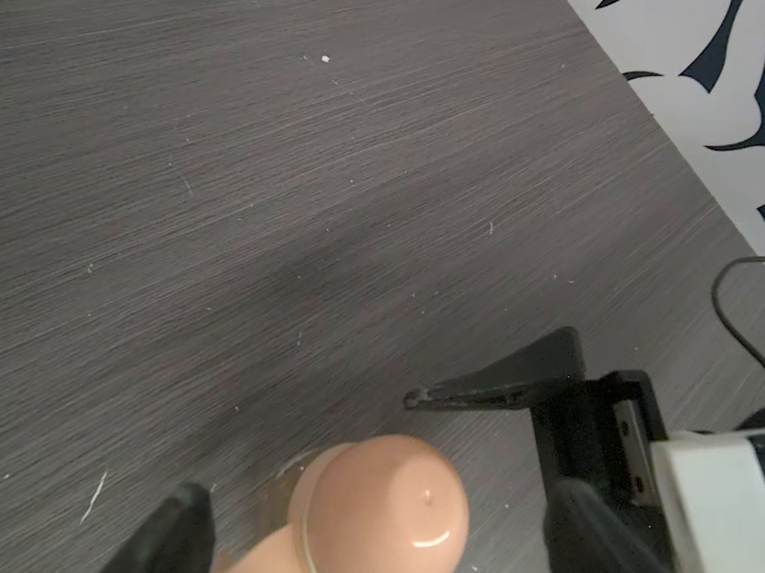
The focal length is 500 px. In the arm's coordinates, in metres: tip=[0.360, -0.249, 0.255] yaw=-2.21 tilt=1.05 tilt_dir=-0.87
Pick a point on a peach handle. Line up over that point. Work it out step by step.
Peach handle: pixel (258, 566)
Spot straight below the gripper: (219, 537)
Offset right in the image: about 0.008 m
Offset up in the image: about -0.011 m
Image right, in the arm's axes = (cos(yaw), sin(yaw)) = (cos(-2.21), sin(-2.21)) = (-0.597, -0.803)
Image up, in the arm's axes = (-sin(yaw), cos(yaw)) = (0.803, -0.597)
Move = offset right * image right + offset up * image up = 0.008 * (-0.597, -0.803) + (-0.011) * (0.803, -0.597) = (-0.014, 0.000) m
Goal = tip + move = (0.360, -0.249) + (-0.014, 0.000) = (0.346, -0.249) m
Length of the move = sqrt((-0.014)^2 + 0.000^2) = 0.014 m
Lined up before the move (within 0.02 m)? 0.014 < 0.02, so yes
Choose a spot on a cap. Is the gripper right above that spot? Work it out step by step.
Cap: pixel (381, 525)
Spot straight below the gripper: (219, 537)
Offset right in the image: about 0.042 m
Offset up in the image: about 0.002 m
Image right, in the arm's axes = (cos(yaw), sin(yaw)) = (cos(-2.21), sin(-2.21)) = (-0.597, -0.803)
Image up, in the arm's axes = (-sin(yaw), cos(yaw)) = (0.803, -0.597)
Move = offset right * image right + offset up * image up = 0.042 * (-0.597, -0.803) + 0.002 * (0.803, -0.597) = (-0.023, -0.035) m
Goal = tip + move = (0.360, -0.249) + (-0.023, -0.035) = (0.337, -0.284) m
Length of the move = sqrt((-0.023)^2 + (-0.035)^2) = 0.042 m
Lined up (within 0.02 m)? 0.042 >= 0.02, so no
